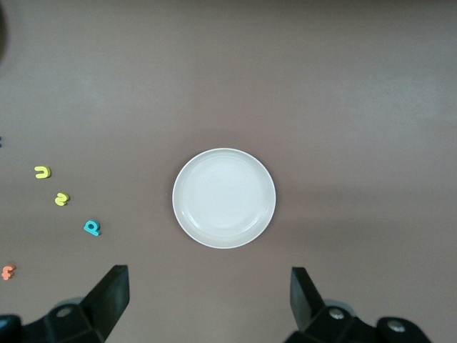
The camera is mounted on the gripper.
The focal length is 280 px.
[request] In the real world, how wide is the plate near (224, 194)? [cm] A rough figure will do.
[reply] Just about 20 cm.
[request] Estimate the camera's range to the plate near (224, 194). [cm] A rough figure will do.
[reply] 55 cm from the camera.
